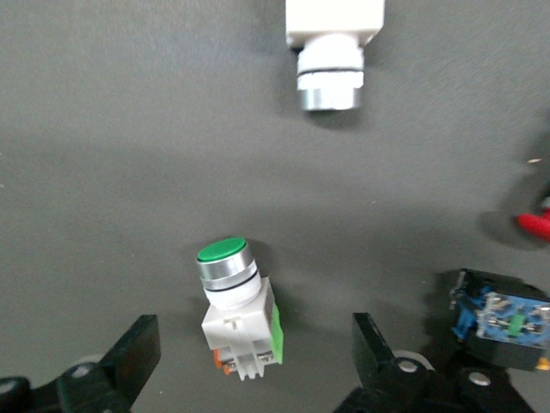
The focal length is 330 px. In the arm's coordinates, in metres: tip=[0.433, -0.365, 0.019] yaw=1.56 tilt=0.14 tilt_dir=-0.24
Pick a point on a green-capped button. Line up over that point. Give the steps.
Green-capped button: at (224, 249)
Where the gripper would land: (256, 336)
Offset right in the image ≈ -0.014 m
Offset up in the image ≈ 0.044 m
Image right, in the arm's axes = (cos(yaw), sin(yaw)) = (cos(1.56), sin(1.56)) = (0.011, 1.000)
Image up, in the arm's axes = (-sin(yaw), cos(yaw)) = (-1.000, 0.011)
Move = offset right × image right + offset up × image up = -0.014 × (0.011, 1.000) + 0.044 × (-1.000, 0.011) = (-0.044, -0.014) m
Target = tip + move = (0.433, -0.365) + (-0.044, -0.014) = (0.389, -0.379) m
Length of the move = √((-0.044)² + (-0.014)²) = 0.046 m
Already lined up (within 0.02 m)? 0.046 ≥ 0.02, so no
